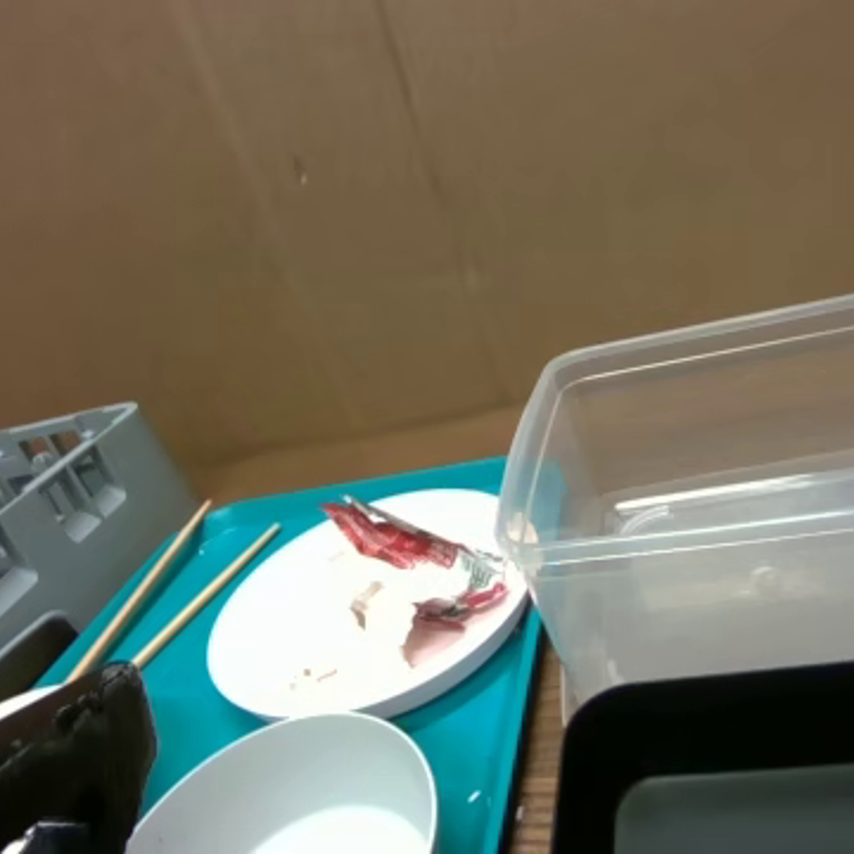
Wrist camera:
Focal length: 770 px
1. sideways + vertical offset from gripper axis to the teal tray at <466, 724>
(A) 0.9 inches right; 7.6 inches up
(B) 0.9 inches left; 7.6 inches down
(C) 0.9 inches right; 7.6 inches down
(D) 0.9 inches left; 7.6 inches up
B
2. sideways + vertical offset from gripper axis to the bowl at <319, 784>
(A) 3.2 inches left; 7.5 inches down
(B) 3.2 inches right; 7.5 inches up
(C) 3.2 inches right; 7.5 inches down
(D) 3.2 inches left; 7.5 inches up
A
3. Tool tip moves 8.3 inches along its heading. Still short of the bowl at <319, 784> afterwards?
(A) Yes
(B) No
B
4. State the lateral offset of the plate at <266, 629> with respect to the gripper tips.
(A) 5.5 inches left
(B) 5.5 inches right
A
